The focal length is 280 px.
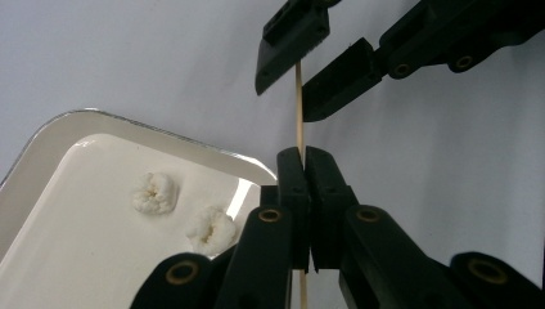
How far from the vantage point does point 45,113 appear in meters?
0.179

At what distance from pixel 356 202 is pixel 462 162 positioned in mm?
116

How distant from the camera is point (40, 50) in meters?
0.195

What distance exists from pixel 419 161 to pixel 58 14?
26.8 centimetres

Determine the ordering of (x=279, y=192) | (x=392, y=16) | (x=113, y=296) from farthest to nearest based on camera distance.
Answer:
(x=392, y=16) > (x=113, y=296) > (x=279, y=192)

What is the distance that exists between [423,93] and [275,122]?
92mm

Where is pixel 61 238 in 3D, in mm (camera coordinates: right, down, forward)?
(-116, 46, 152)

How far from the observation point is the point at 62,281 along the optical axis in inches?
5.73

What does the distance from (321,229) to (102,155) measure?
14.8cm

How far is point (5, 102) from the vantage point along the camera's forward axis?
0.182m

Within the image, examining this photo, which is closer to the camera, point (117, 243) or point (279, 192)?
point (279, 192)

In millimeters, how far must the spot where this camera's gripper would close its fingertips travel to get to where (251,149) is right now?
57

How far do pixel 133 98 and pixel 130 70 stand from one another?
0.87 inches

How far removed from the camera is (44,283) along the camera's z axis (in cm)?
14.6

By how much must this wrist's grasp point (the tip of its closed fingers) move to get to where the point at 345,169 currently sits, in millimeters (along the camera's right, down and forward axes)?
(31, 1, 45)

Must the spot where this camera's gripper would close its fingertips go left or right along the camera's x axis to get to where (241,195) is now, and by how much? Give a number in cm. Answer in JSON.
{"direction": "left", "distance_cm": 2.7}

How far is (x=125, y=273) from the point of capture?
0.476 feet

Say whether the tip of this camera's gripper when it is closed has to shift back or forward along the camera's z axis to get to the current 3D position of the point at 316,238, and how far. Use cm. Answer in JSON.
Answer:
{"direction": "back", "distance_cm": 3.6}

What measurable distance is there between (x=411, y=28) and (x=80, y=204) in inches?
7.37

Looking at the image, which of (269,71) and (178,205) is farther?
(178,205)

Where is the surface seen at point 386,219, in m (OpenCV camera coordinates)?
(0.027, 0.016, 0.067)

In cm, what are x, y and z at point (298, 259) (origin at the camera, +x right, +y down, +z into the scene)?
(0.7, 2.9, 7.6)

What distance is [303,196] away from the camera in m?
0.076

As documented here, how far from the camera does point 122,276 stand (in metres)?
0.145

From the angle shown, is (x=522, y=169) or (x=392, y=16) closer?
(x=522, y=169)

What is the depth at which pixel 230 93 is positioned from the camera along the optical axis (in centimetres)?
17.7

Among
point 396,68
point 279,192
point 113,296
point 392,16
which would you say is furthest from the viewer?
point 392,16
